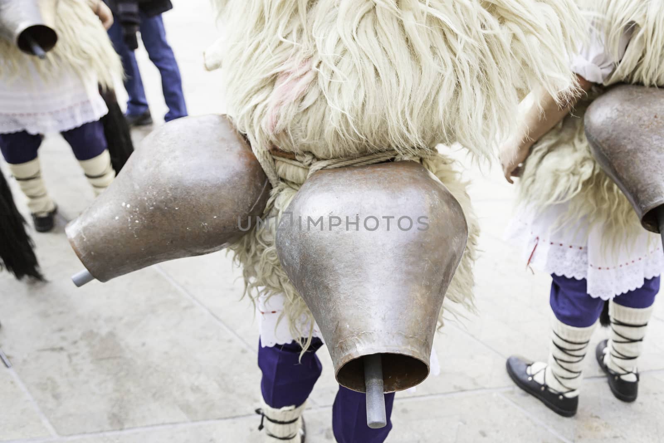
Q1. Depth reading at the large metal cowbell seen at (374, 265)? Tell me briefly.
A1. Maybe 1.28 m.

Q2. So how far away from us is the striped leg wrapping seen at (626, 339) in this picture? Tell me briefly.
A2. Estimated at 2.16 m.

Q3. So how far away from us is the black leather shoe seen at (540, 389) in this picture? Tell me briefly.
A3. About 2.27 m.

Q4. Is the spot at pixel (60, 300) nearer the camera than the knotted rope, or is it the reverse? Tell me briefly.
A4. Pretty sure it's the knotted rope.

